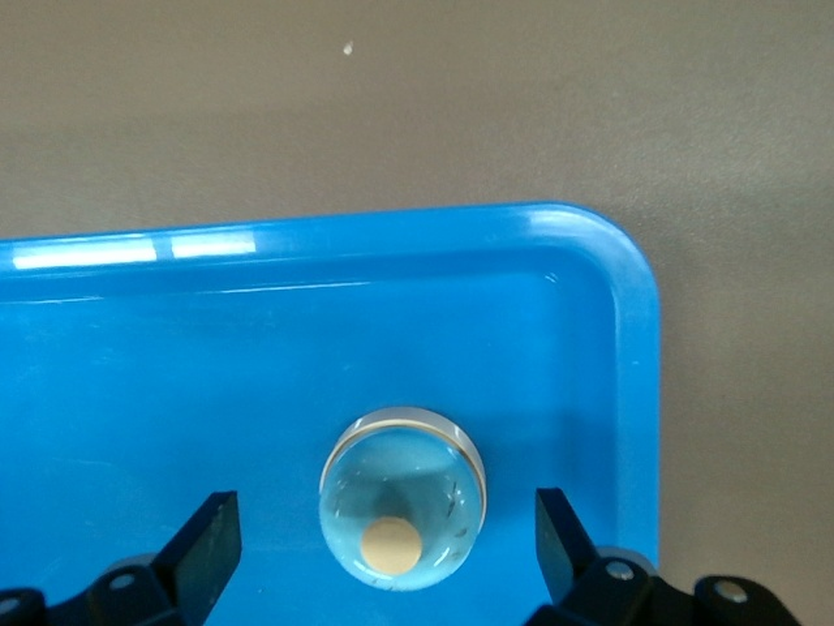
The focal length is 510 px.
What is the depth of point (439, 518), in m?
0.17
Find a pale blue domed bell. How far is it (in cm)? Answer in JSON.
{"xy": [404, 511], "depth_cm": 16.6}
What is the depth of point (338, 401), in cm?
20.2
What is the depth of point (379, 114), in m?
0.19
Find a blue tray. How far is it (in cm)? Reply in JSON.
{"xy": [261, 378], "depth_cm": 20.4}
